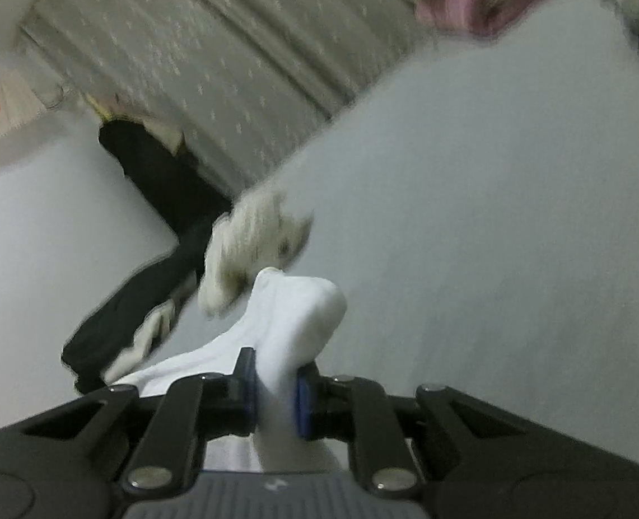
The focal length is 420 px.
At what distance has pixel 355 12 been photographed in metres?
2.042

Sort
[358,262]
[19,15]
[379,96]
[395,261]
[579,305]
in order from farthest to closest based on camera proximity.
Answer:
[19,15] > [379,96] > [358,262] > [395,261] > [579,305]

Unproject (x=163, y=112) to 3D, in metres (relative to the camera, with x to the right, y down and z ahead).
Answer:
(-1.011, -0.972, 2.491)

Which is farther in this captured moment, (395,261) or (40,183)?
(40,183)

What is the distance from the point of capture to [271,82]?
7.592ft

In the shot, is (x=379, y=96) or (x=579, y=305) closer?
(x=579, y=305)

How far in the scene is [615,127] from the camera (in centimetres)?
27.3

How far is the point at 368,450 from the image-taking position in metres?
0.065

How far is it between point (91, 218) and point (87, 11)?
4.692ft

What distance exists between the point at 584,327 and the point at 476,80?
0.563m

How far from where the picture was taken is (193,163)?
2682mm

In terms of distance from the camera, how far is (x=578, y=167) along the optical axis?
0.939 feet

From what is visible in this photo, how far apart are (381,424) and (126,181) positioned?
9.481 ft

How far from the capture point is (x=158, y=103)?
2.460 m

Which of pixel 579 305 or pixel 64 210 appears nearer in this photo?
pixel 579 305

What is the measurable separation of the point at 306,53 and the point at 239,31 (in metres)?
0.418

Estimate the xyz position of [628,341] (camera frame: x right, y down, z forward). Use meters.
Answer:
(0.156, 0.041, 0.164)

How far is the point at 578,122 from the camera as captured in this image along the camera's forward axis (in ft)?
1.058

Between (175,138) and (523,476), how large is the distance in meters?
2.789

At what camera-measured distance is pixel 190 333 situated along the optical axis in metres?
0.788

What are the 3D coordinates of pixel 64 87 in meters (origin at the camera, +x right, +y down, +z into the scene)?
(-1.794, -1.252, 2.397)

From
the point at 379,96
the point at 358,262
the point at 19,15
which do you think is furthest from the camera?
the point at 19,15

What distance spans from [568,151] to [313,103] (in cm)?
222.6
